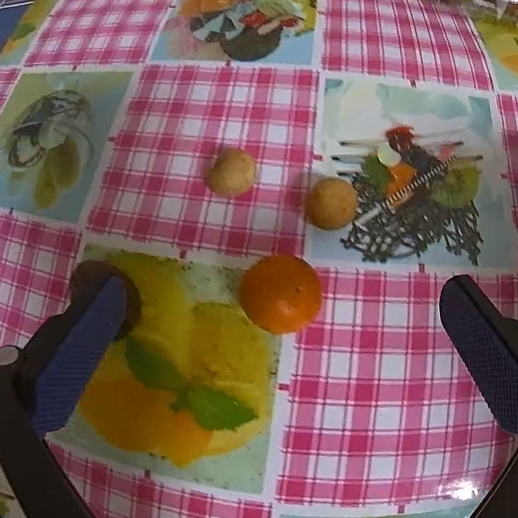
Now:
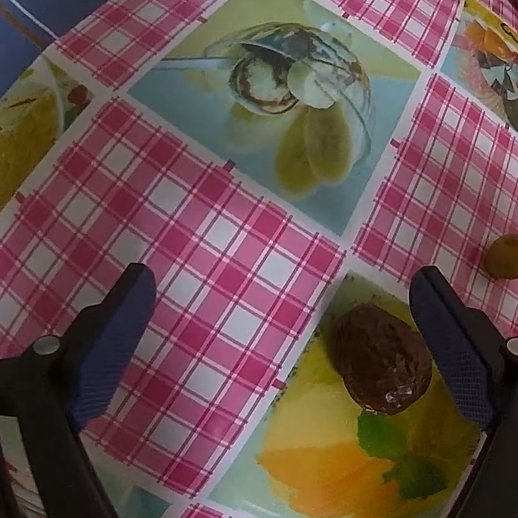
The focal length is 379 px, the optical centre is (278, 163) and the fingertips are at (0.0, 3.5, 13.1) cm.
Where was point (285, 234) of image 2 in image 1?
[44, 237]
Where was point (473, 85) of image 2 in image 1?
[185, 51]
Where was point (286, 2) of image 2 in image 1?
[36, 85]
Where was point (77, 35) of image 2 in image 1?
out of view
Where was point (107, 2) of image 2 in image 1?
out of view
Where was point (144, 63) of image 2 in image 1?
out of view
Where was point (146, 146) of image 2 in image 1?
out of view
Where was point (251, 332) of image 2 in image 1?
[40, 306]
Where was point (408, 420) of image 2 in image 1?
[171, 349]
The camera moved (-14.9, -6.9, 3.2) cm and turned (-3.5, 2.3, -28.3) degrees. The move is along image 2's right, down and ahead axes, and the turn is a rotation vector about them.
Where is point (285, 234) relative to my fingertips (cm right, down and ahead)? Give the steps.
Same point in image 1: (44, 237)
Lens distortion: too large to triangulate
Estimated depth ≈ 15.2 cm
Right of the camera = (x − centre x) × depth ÷ focal length = (285 − 278) × 15.2 ÷ 379 = 0.3 cm
Down from the camera = (y − centre y) × depth ÷ focal length = (234 − 163) × 15.2 ÷ 379 = 2.8 cm
From the fingertips = (right, down, depth) − fingertips = (0.3, 2.8, 15.2) − (0.0, 3.5, 13.1) = (0.3, -0.7, 2.1) cm
Would the fingertips close on that exact spot? no
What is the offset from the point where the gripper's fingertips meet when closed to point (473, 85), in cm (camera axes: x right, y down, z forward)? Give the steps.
Same point in image 1: (185, 51)
Lens distortion: too large to triangulate
Estimated depth ≈ 21.4 cm
Right of the camera ≈ 12.3 cm
Down from the camera ≈ -4.9 cm
From the fingertips = (right, down, depth) − fingertips = (12.3, -4.9, 21.4) − (0.0, 3.5, 13.1) = (12.3, -8.4, 8.3) cm
Would the fingertips close on that exact spot? no
